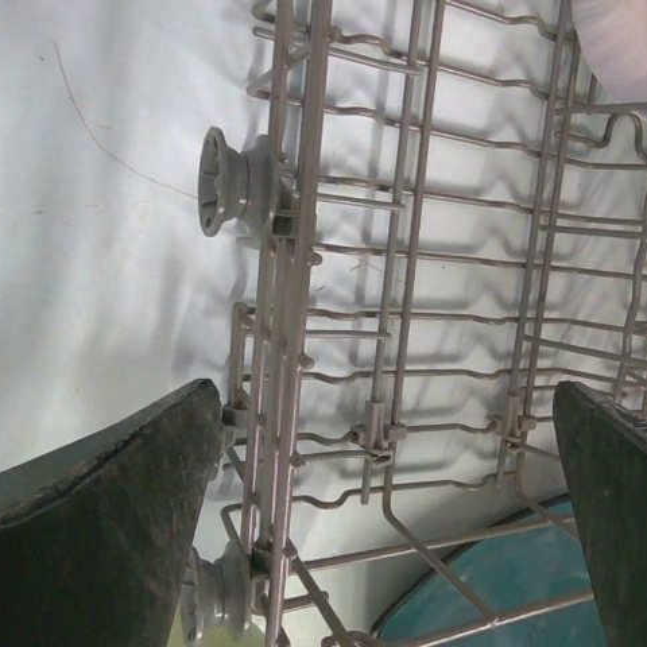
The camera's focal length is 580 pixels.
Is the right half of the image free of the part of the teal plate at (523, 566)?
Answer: No
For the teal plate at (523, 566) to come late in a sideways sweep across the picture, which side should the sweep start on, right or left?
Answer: Left
